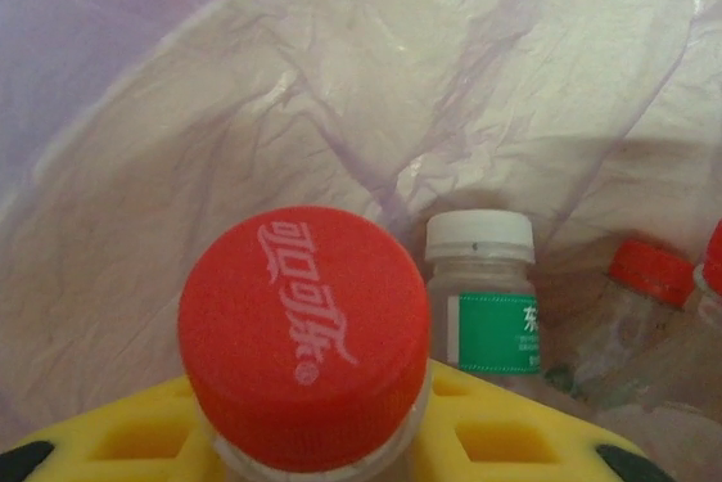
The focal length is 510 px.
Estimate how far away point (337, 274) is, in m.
0.063
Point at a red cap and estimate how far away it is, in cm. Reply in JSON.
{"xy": [303, 337], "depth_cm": 5.6}
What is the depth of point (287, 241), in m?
0.068
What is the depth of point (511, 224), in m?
0.188
